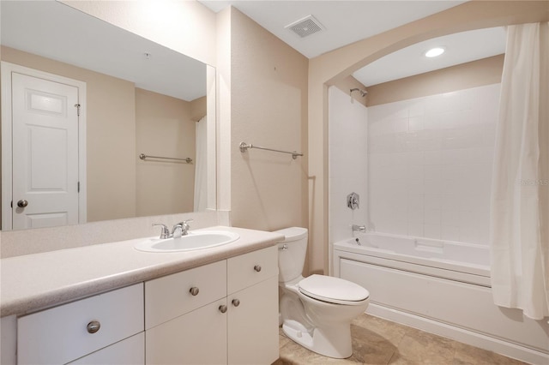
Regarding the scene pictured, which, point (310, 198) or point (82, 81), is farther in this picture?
point (310, 198)

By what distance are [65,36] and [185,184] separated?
3.13 feet

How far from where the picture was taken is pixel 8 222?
104 centimetres

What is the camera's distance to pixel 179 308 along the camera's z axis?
0.99 metres

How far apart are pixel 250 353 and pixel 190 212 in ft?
2.94

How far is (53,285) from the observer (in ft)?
2.39

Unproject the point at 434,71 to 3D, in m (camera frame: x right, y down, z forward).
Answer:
(1.80, -1.25, 2.82)

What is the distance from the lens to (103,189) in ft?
4.30

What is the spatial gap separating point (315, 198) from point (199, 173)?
1.19 m

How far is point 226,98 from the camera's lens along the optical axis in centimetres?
178

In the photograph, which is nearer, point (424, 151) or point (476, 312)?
point (476, 312)

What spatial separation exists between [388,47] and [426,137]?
1.31m

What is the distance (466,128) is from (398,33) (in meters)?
1.38

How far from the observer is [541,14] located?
154 centimetres

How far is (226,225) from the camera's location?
1.77 metres

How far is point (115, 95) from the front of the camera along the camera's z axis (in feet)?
4.49

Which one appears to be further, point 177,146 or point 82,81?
point 177,146

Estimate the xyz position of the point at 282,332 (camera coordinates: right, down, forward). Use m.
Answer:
(0.06, 1.17, 1.97)

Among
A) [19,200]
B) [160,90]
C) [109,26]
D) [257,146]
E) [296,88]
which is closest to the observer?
[19,200]

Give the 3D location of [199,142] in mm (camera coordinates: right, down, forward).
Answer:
(-528, -280, 1764)

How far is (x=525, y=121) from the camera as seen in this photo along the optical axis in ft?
5.28

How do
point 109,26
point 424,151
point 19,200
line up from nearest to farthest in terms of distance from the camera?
1. point 19,200
2. point 109,26
3. point 424,151

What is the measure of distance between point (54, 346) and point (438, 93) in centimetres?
355
